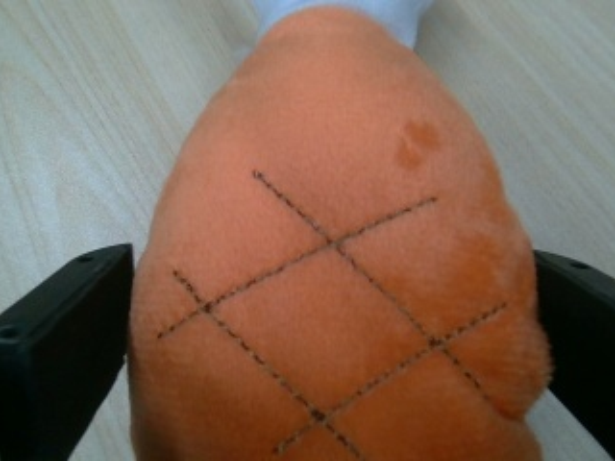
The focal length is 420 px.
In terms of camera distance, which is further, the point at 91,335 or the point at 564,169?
the point at 564,169

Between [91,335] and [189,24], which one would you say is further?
[189,24]

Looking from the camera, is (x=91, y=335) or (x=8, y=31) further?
(x=8, y=31)

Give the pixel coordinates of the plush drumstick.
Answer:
(333, 193)

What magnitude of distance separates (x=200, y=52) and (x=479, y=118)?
0.08 meters

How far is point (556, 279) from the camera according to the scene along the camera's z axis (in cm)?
7.7

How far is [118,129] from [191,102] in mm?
23

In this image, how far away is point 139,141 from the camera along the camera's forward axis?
0.383ft

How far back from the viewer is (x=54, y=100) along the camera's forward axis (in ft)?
0.39

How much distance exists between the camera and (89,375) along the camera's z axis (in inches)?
2.70

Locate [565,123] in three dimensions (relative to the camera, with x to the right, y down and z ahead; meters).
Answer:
(0.072, -0.030, 0.121)

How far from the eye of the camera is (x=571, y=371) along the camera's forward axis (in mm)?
75

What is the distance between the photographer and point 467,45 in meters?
0.12

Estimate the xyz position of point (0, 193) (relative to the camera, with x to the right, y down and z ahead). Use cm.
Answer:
(-8.8, -1.1, 11.4)

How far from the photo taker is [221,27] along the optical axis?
0.406 ft

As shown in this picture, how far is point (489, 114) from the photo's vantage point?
0.12 meters
